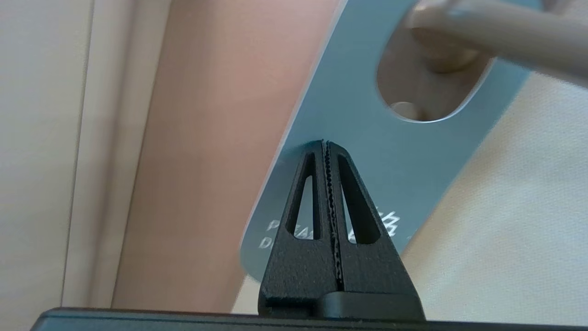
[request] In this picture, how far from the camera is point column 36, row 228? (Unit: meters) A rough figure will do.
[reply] 0.41 m or so.
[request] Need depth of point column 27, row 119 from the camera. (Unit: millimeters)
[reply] The depth is 335 mm.
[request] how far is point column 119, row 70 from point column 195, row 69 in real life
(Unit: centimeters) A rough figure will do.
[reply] The distance is about 10 cm.
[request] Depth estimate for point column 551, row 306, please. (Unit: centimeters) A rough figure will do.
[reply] Approximately 15 cm.
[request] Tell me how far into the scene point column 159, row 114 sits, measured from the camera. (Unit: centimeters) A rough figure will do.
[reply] Close to 45 cm.
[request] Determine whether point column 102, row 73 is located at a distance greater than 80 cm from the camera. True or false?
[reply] False.
